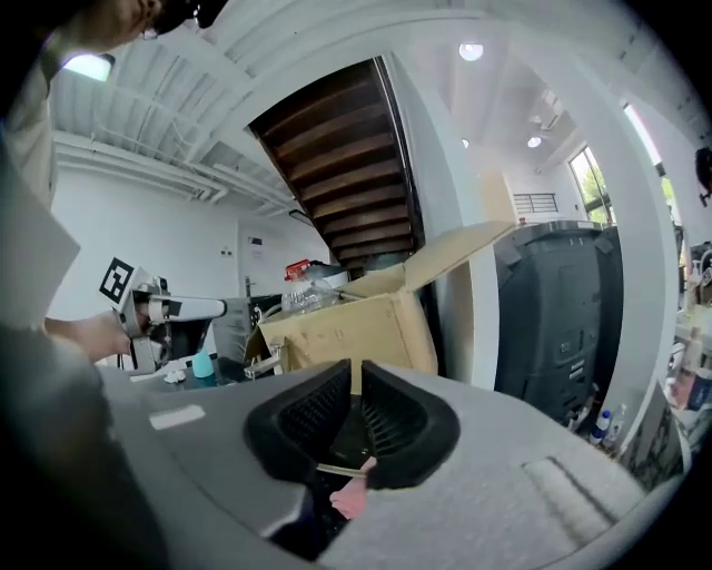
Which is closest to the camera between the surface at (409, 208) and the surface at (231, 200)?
surface at (409, 208)

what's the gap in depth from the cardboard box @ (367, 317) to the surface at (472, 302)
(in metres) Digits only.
0.13

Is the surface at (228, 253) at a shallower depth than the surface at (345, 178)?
No

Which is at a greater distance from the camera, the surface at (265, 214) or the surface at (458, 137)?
surface at (265, 214)

